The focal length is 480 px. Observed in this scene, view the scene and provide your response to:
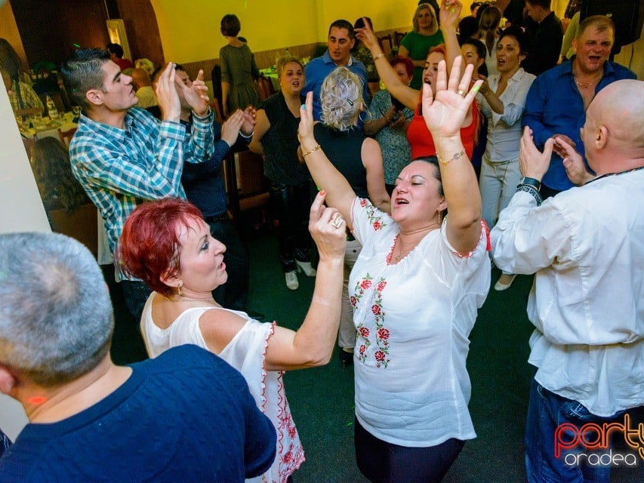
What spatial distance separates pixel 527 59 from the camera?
4421mm

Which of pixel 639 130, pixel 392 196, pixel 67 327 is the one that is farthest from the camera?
pixel 392 196

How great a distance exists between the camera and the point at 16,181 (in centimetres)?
159

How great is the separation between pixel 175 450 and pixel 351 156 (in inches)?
70.7

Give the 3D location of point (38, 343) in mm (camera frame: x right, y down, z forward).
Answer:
(-415, 150, 707)

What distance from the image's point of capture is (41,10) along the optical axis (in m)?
6.33

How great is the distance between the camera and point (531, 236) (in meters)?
1.51

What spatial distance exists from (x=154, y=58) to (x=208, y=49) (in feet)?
2.56

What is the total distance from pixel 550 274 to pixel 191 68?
254 inches

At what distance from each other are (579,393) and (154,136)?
197 centimetres

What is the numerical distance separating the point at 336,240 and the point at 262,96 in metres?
5.01

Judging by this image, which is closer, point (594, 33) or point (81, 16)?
point (594, 33)

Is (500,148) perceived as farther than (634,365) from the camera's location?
Yes

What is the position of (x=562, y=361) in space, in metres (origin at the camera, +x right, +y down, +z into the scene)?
(0.82, 0.40, 1.65)

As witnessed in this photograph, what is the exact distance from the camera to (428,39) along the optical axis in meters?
4.83

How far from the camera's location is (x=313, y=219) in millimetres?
1223

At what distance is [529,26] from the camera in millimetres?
4861

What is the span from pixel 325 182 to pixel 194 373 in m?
1.11

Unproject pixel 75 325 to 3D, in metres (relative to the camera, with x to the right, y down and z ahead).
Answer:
(-0.37, 0.13, 0.73)

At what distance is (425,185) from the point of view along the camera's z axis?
1.58 metres

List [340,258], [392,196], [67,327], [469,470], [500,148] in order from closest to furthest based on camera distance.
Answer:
[67,327] → [340,258] → [392,196] → [469,470] → [500,148]

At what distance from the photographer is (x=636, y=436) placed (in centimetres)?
212
